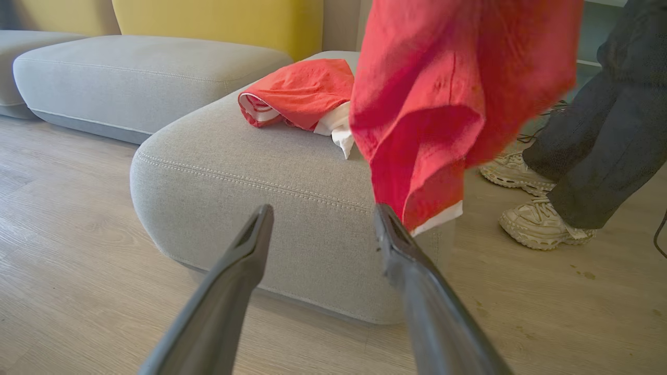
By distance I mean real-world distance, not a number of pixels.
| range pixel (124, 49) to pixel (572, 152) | 1632 millimeters |
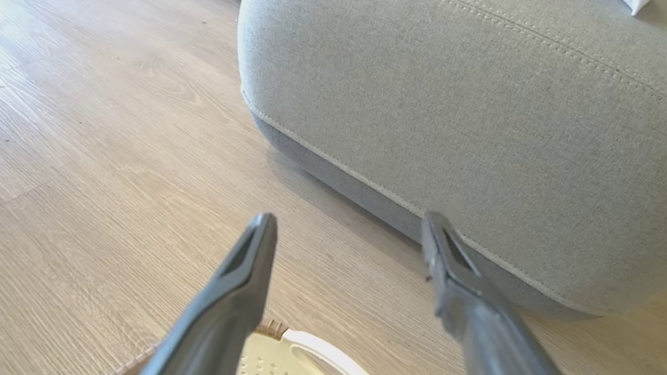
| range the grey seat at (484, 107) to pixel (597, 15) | 120 millimeters |
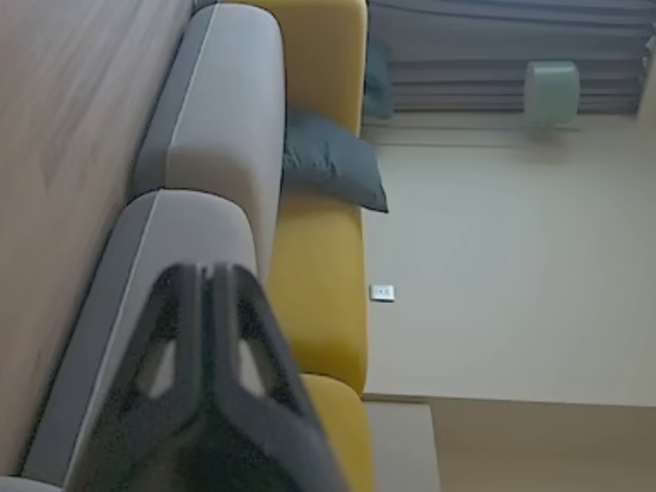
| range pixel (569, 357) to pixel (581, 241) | 645 millimeters |
